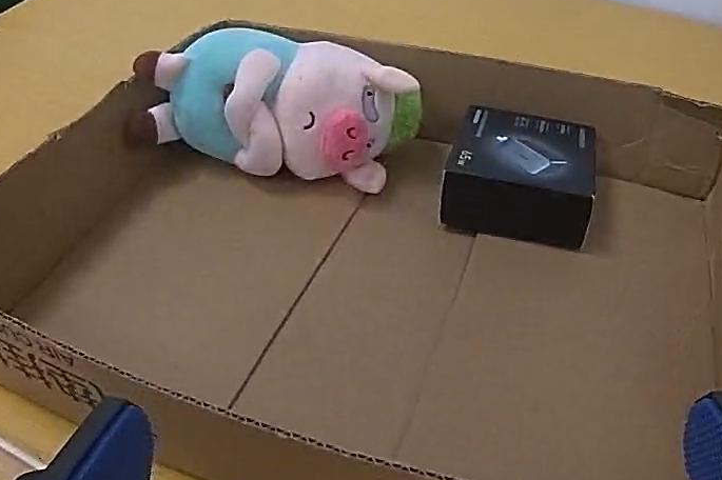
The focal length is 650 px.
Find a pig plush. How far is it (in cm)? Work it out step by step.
Pixel: (265, 103)
Opposite edges: (140, 79), (416, 132)
Apparent span = sqrt((416 - 140)^2 + (132 - 79)^2) = 281 px
Actual span: about 20.8 cm
Distance = focal length * actual span / apparent span = 650 * 20.8 / 281 = 48.1 cm
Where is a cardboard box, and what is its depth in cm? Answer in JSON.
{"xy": [370, 370], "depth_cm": 34.8}
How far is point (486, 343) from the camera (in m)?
0.37
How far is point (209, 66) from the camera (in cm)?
43.2
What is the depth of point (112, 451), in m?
0.09
